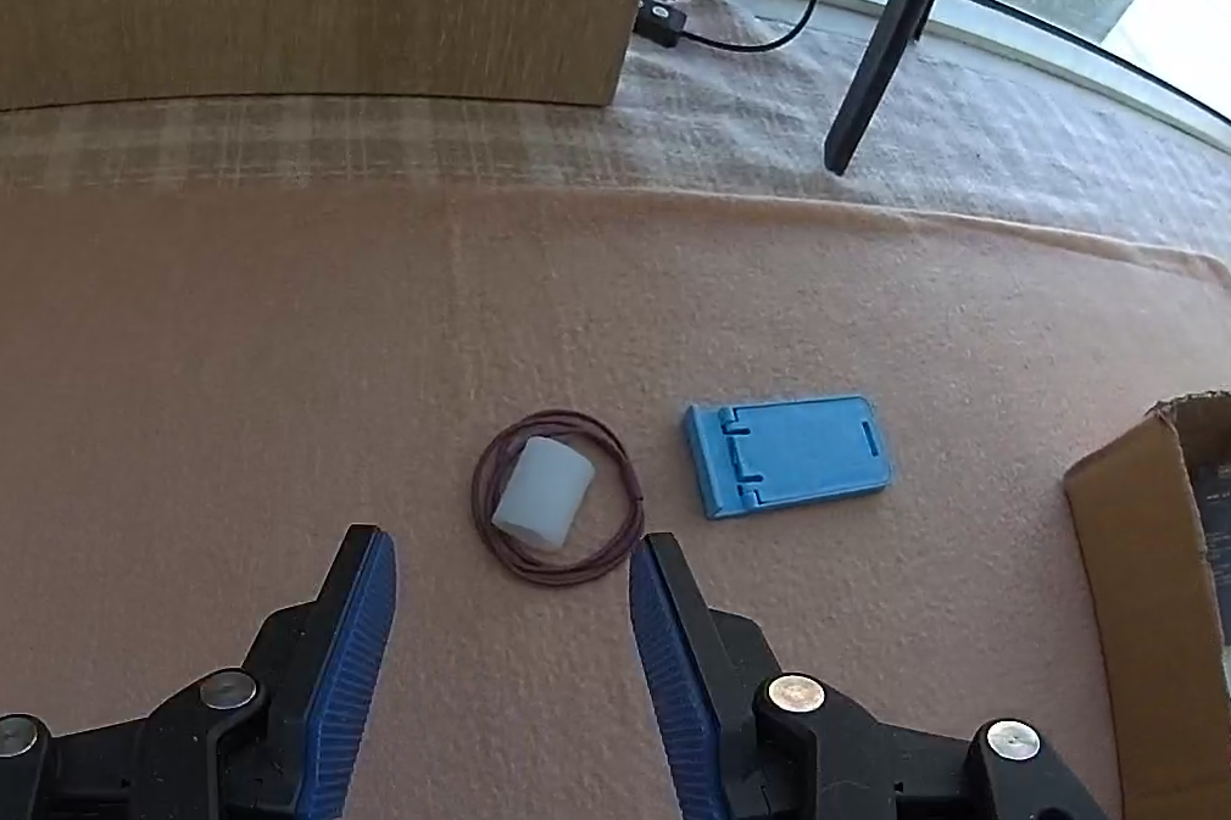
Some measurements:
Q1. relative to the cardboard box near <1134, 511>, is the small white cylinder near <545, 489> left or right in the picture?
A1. Left

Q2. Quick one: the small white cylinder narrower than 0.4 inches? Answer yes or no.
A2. No

